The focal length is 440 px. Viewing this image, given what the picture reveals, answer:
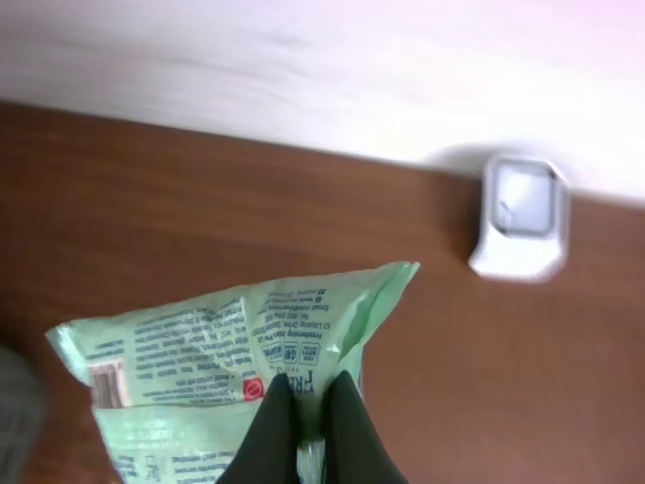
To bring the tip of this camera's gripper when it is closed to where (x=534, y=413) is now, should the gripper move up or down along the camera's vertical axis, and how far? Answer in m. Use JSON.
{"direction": "down", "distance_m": 0.154}

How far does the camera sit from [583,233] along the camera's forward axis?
0.578m

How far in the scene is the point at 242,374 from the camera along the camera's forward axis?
0.361ft

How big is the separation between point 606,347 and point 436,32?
409 millimetres

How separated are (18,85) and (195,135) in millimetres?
237

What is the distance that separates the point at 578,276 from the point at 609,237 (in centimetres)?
8.0

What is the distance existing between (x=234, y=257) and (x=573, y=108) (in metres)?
0.419

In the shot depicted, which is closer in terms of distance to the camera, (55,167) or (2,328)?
(2,328)

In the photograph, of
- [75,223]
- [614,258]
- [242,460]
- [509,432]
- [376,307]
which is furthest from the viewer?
[614,258]

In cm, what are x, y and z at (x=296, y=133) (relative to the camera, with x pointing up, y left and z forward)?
(14.4, 3.5, 58.1)

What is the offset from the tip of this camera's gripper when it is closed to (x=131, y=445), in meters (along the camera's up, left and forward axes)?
(-0.022, 0.051, 0.024)

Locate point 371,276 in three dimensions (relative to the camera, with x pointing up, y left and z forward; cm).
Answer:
(-0.8, -1.2, 10.5)

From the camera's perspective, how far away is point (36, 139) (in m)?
0.576

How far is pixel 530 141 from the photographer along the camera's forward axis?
534 millimetres

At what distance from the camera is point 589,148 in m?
0.531

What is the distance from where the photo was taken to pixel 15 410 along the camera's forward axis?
397mm

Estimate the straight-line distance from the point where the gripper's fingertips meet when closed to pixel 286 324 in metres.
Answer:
0.017

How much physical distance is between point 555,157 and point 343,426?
58.3 centimetres

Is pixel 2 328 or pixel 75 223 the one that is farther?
pixel 75 223

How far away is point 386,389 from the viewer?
1.565 ft

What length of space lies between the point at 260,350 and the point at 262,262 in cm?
42.5

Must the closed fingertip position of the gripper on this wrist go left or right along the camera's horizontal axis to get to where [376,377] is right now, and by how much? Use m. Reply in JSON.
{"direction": "right", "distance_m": 0.062}

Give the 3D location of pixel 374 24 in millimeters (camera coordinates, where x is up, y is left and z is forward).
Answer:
(210, -50, 420)

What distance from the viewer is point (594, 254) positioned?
566 millimetres

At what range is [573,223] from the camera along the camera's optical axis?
583 mm

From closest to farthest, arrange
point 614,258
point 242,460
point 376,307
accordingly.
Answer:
1. point 242,460
2. point 376,307
3. point 614,258

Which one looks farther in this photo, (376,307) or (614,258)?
(614,258)
